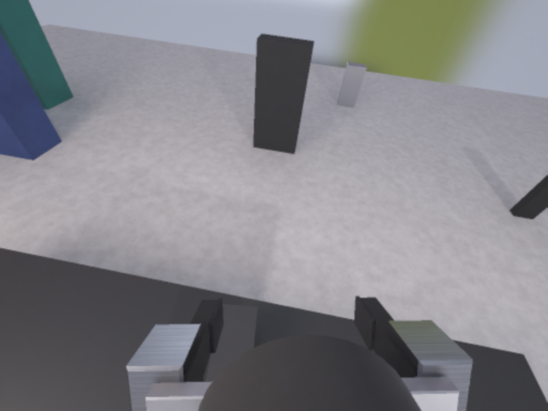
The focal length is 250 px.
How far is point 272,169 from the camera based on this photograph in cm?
182.4

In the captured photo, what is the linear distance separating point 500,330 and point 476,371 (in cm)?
98.1

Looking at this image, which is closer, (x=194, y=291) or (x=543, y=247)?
(x=194, y=291)

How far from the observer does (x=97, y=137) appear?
1.916m

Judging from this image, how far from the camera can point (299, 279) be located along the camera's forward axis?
3.975 ft

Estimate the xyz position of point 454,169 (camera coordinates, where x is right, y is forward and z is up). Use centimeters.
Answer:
(147.4, 204.5, 29.3)

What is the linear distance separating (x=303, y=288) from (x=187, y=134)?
5.148 feet

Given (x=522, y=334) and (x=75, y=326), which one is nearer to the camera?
(x=75, y=326)

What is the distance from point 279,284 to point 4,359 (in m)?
0.921

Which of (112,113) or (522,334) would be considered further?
(112,113)

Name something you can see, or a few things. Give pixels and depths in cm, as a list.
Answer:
- block (233,337): 37.9 cm

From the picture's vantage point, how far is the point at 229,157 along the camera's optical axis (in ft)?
6.171

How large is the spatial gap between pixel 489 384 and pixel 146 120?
8.228ft

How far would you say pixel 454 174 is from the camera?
1.988 metres

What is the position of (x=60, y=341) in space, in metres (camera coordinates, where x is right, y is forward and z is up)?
(-0.358, 0.420, -0.229)

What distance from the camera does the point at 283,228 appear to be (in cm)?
143.4

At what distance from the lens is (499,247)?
4.847 ft

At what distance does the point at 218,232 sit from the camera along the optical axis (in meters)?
1.371
